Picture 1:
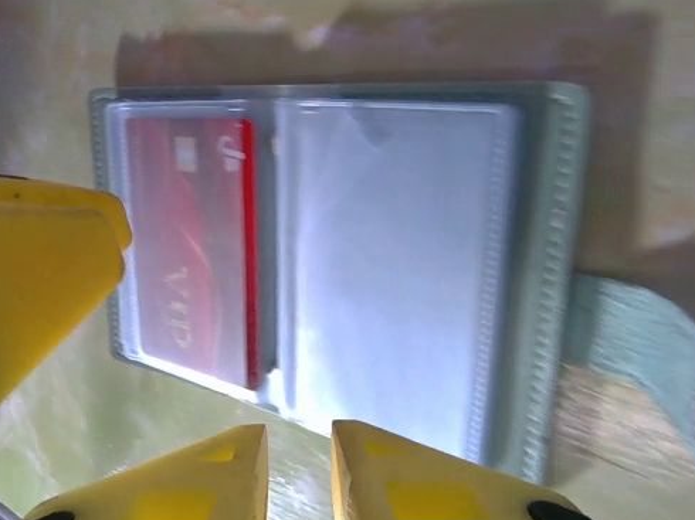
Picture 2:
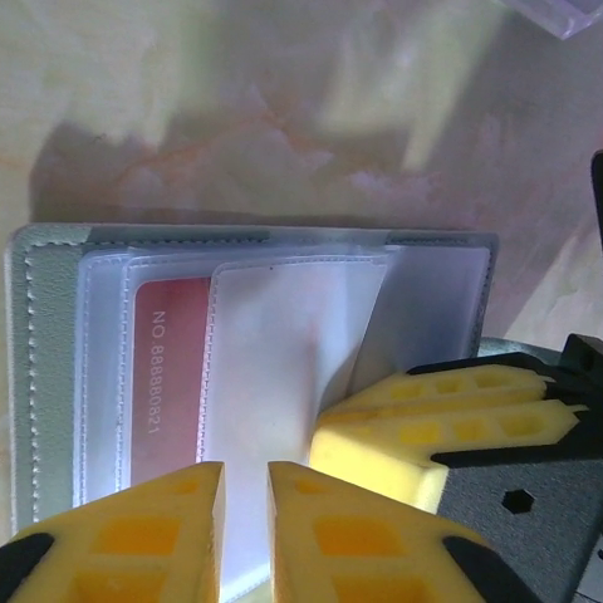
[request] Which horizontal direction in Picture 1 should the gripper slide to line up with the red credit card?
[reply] Left
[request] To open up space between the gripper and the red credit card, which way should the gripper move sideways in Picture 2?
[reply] Right
